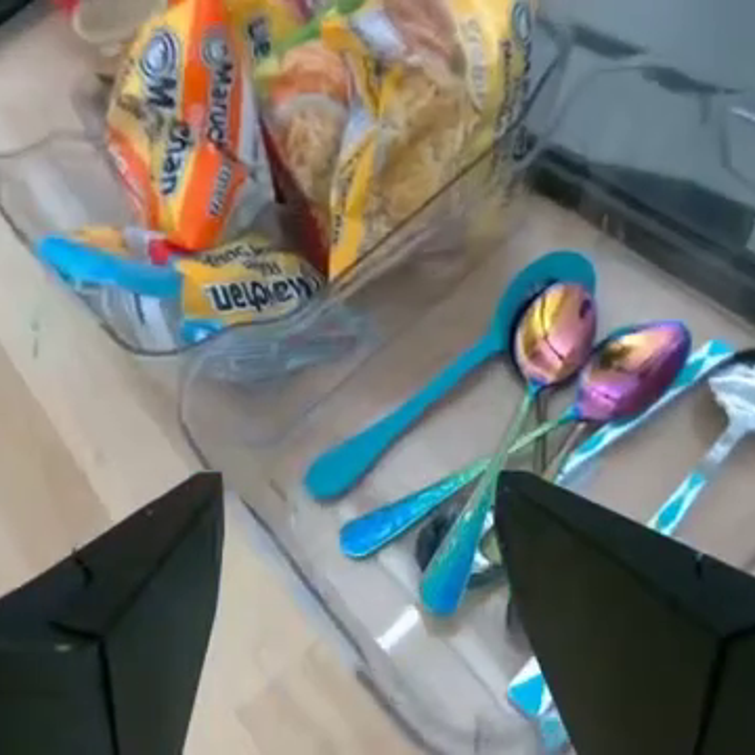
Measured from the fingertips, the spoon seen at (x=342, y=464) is 8.5 in away.
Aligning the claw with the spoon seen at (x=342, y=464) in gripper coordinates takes 0.5 in right and 3.8 in down.
